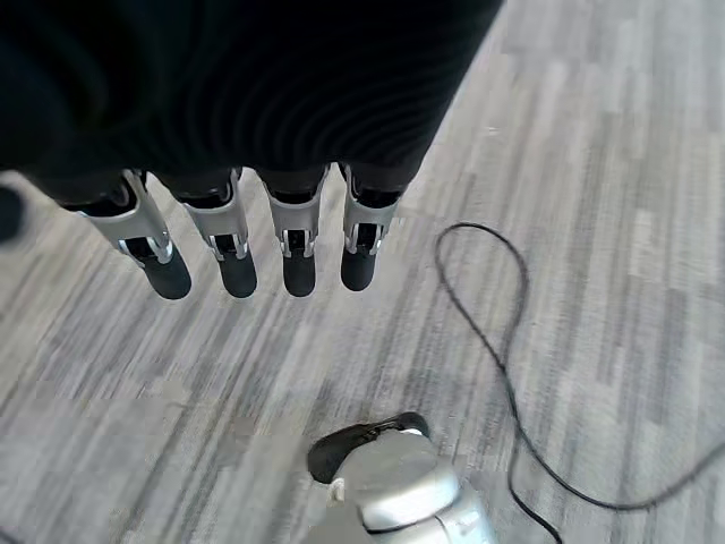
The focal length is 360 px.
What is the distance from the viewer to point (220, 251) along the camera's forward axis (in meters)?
0.147

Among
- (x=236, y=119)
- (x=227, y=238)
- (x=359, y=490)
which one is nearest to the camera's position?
(x=236, y=119)

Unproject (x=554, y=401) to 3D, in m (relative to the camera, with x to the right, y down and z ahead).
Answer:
(0.334, 0.180, 0.574)

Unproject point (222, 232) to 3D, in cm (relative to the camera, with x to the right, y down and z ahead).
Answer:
(-4.6, -2.1, 13.6)

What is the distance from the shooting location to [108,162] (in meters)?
0.062

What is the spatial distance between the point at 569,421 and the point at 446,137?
0.565 meters

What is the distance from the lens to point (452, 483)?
25.0 centimetres

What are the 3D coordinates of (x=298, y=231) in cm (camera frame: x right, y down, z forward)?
(-1.8, -2.2, 14.0)

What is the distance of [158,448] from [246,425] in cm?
14.5

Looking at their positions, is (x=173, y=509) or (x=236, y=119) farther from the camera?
(x=173, y=509)

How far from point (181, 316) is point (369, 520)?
520mm

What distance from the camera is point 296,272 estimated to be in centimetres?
16.4

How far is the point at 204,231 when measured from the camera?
136 millimetres

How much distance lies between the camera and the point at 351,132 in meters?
0.069

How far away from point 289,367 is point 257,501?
20.3 cm

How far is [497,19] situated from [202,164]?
41.47 inches

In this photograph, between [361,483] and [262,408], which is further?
[262,408]

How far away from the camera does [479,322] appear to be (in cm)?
61.6

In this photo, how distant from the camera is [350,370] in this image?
59.9cm

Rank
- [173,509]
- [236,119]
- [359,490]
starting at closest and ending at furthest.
[236,119] → [359,490] → [173,509]

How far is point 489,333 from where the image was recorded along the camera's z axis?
61.0cm

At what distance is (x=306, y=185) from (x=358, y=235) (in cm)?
4.1

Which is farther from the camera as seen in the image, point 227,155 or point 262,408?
point 262,408
